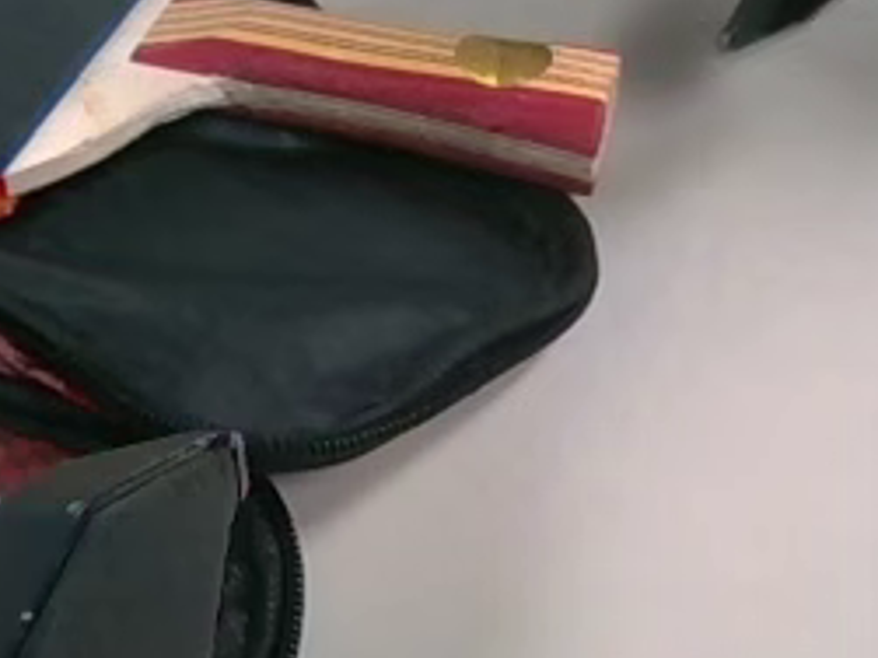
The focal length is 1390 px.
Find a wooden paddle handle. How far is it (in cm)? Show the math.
Position in the image: (522, 110)
Edges: (359, 138), (386, 25)
Span in pixels = √((386 - 359)² + (138 - 25)²) = 116 px
Physical span ≈ 2.4 cm
Depth = focal length · physical span / span in pixels = 1390 · 2.4 / 116 = 28.8 cm
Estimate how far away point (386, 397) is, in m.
0.24
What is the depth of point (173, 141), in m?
0.28
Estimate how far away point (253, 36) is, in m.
0.28
